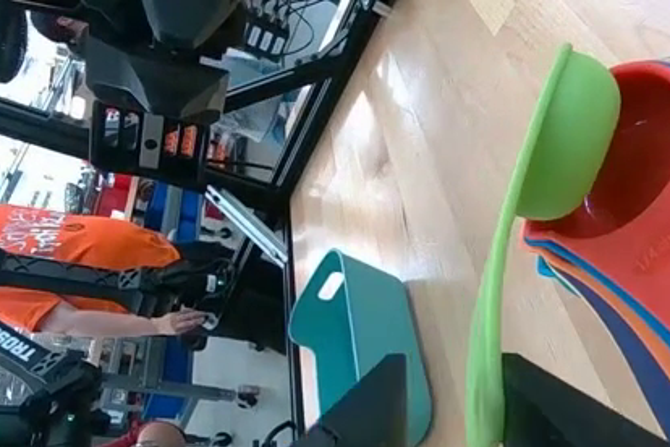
- gripper line to the small green plastic cup seen at (562, 114), vertical (wrist cam): Up 5cm
- lens-to-small green plastic cup seen at (562, 114) distance: 12cm
